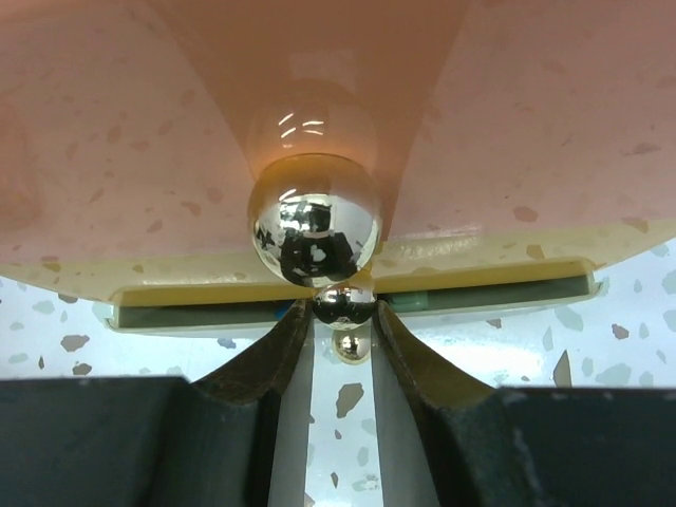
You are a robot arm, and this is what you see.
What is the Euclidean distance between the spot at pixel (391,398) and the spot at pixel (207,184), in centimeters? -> 6.4
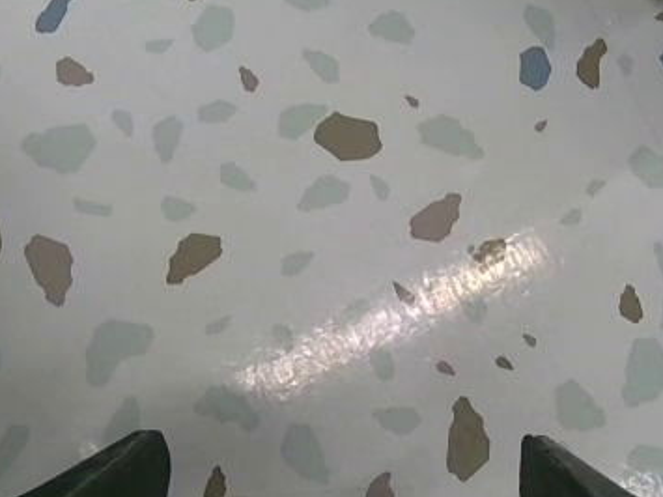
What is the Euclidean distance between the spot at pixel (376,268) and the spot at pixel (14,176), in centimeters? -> 10.9
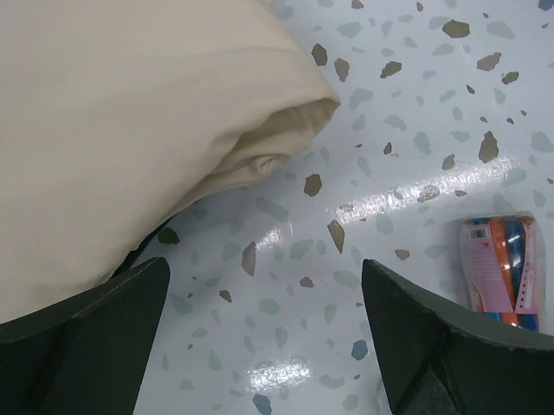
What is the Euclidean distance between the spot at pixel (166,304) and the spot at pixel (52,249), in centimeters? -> 16.2
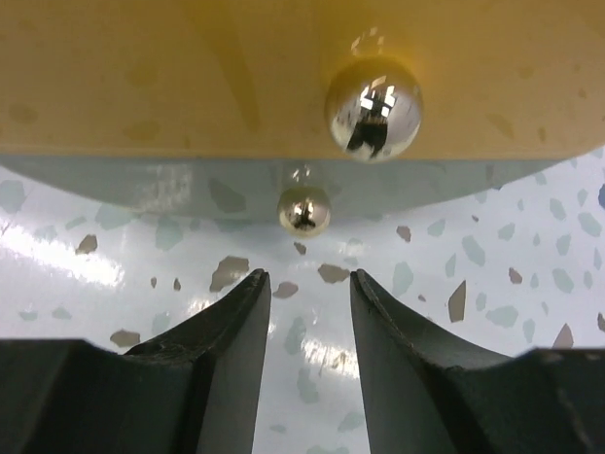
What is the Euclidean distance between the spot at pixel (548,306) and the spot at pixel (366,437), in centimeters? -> 14.3
